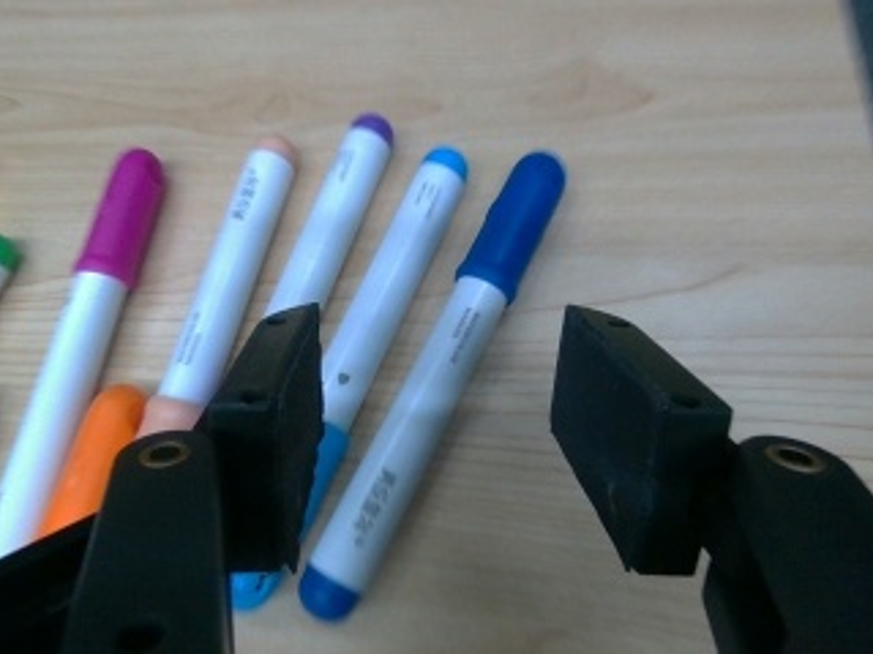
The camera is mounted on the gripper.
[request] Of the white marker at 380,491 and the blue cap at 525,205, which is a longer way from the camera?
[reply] the blue cap
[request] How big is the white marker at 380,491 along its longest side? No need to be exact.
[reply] 13 cm
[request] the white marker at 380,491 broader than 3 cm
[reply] no
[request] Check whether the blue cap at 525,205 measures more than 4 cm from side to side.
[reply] no
